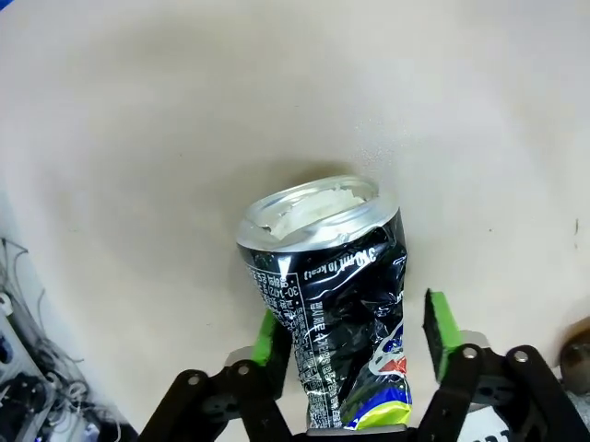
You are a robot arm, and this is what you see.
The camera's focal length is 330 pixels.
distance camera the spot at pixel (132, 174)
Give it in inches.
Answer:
Approx. 5.2 inches.
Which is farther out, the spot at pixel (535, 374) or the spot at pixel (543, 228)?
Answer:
The spot at pixel (543, 228).
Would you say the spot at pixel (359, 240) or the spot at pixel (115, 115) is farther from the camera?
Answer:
The spot at pixel (115, 115).
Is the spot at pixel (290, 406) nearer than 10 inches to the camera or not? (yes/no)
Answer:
Yes.
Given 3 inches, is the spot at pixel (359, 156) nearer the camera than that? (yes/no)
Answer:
No.
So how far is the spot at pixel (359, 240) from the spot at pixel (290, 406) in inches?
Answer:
Approx. 5.8 inches.
